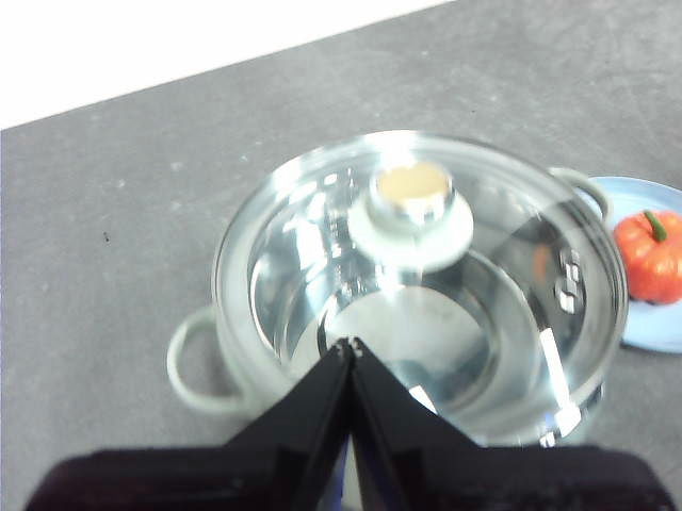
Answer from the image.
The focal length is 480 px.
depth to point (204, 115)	656 mm
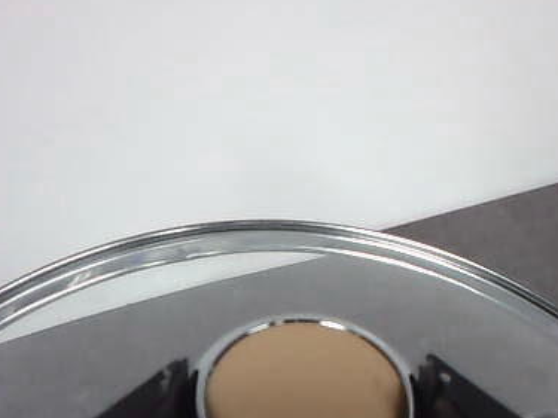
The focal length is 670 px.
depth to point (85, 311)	854 mm
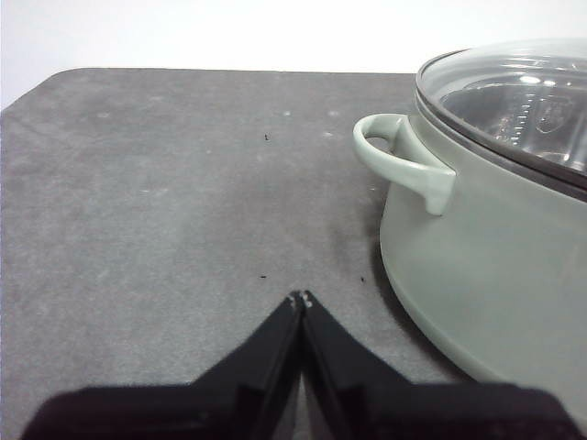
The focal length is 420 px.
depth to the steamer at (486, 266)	193 mm
